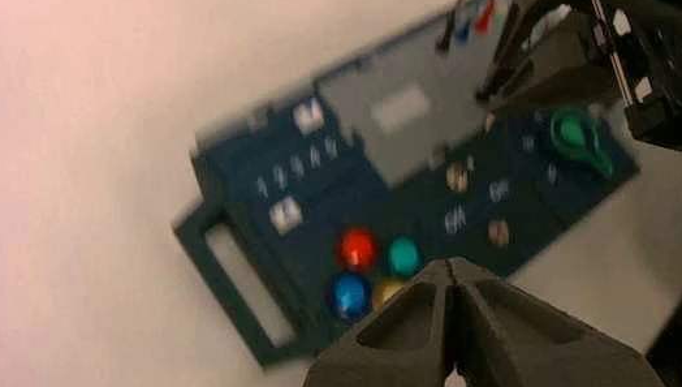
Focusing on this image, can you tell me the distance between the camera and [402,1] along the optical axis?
1.961 feet

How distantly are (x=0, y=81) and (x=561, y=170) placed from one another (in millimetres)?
486

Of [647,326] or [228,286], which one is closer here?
[228,286]

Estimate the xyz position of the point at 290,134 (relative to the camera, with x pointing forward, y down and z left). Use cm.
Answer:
(43.4, -4.5, 3.6)

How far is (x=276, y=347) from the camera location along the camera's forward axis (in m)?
0.383

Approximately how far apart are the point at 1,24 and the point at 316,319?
0.400 meters

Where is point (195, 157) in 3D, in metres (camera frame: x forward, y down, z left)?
(0.421, -0.026, 0.102)

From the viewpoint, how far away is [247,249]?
418mm

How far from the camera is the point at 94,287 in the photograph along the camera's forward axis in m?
0.473

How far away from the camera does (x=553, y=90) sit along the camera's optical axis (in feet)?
0.892

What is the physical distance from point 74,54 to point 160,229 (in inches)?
7.31

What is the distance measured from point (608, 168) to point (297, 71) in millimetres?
302

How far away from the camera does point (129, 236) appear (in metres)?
0.488

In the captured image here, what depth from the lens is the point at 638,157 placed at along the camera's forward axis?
0.568 meters

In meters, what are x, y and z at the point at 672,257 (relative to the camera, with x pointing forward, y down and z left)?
(0.533, 0.065, -0.335)

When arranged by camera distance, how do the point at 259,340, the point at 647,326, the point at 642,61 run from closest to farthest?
the point at 642,61, the point at 259,340, the point at 647,326

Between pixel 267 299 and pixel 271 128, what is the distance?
14.3cm

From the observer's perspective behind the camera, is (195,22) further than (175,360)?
Yes

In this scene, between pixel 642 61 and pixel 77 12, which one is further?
pixel 77 12

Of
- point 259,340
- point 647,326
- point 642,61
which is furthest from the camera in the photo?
point 647,326

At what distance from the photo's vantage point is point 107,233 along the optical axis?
0.487 m

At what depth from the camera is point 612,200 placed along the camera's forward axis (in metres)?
0.547

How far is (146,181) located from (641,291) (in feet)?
1.537
